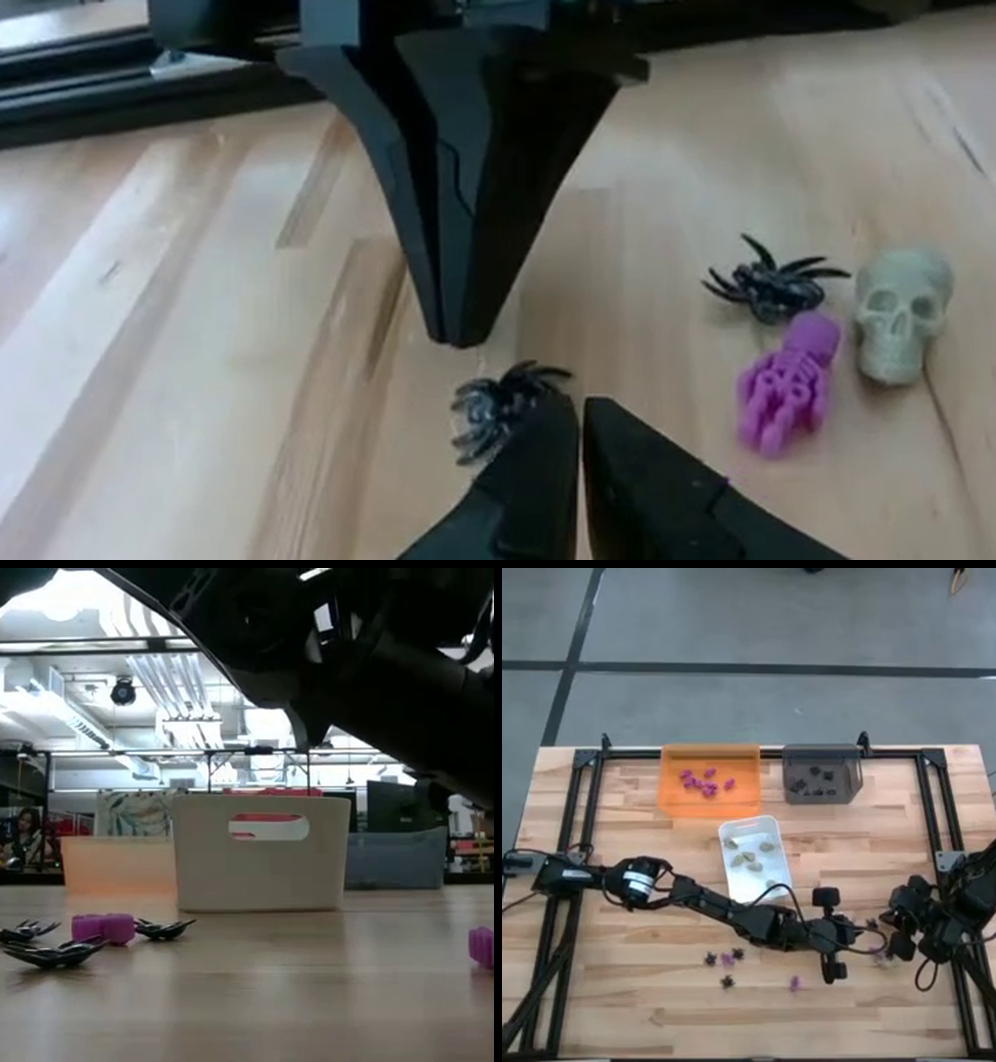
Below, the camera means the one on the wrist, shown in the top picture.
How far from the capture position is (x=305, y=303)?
0.21m

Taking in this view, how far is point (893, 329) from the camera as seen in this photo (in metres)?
0.14

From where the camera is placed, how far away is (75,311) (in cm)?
23.1

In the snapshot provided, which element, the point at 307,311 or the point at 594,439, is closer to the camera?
the point at 594,439

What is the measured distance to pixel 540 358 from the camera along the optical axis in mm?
174

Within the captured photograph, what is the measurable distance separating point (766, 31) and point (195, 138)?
0.776 ft

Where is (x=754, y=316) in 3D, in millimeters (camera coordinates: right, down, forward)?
(63, 9, 167)

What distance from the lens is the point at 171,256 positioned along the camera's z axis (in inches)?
9.53

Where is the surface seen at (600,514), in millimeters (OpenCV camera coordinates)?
(13, 30, 86)

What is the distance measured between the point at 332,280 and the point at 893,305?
15.2cm

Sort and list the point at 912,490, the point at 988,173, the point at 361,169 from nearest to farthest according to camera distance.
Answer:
1. the point at 912,490
2. the point at 988,173
3. the point at 361,169

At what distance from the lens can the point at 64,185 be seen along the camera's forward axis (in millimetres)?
296

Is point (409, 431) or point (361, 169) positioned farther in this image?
point (361, 169)

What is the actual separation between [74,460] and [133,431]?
0.02 m

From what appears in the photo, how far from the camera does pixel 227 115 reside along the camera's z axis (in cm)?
30.8

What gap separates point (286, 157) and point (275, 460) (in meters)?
0.14

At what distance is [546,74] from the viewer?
14.6 centimetres

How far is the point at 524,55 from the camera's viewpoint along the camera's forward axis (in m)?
0.13

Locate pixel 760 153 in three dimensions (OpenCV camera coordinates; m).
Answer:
(0.081, -0.039, 0.212)

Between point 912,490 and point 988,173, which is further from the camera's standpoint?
point 988,173

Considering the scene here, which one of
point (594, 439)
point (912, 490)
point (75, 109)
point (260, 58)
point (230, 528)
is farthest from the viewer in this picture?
point (75, 109)

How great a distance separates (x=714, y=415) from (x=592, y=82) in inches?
3.19

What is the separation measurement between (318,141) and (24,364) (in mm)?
126
